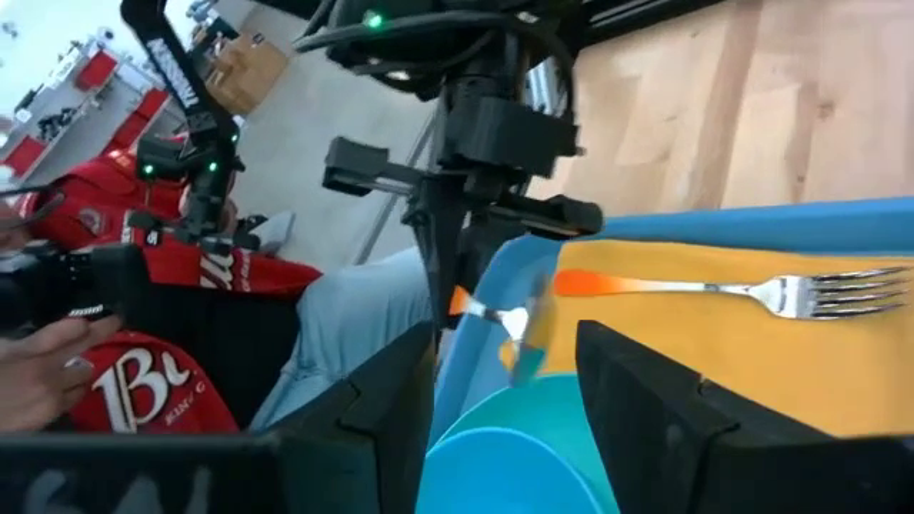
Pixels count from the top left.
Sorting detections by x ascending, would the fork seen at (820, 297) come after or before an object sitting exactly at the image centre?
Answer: after
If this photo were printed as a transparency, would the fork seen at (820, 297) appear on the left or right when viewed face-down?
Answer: left
